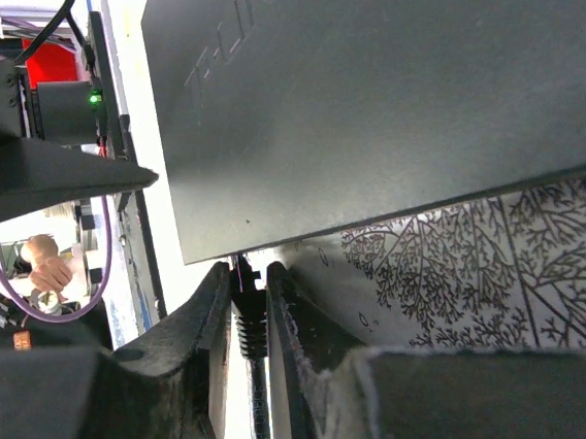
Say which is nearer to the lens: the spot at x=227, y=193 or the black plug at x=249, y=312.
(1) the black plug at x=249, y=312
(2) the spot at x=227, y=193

(2) the spot at x=227, y=193

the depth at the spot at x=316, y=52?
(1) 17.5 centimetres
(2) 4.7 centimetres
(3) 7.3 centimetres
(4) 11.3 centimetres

(3) 7.3 centimetres

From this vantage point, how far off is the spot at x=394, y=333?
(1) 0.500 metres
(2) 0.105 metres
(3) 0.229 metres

(2) 0.105 metres

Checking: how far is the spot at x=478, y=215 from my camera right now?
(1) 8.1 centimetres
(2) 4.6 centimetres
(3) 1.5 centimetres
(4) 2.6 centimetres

(1) 8.1 centimetres

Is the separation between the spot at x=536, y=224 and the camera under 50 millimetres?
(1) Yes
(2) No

(2) No

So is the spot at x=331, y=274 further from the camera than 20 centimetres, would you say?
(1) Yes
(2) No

(2) No

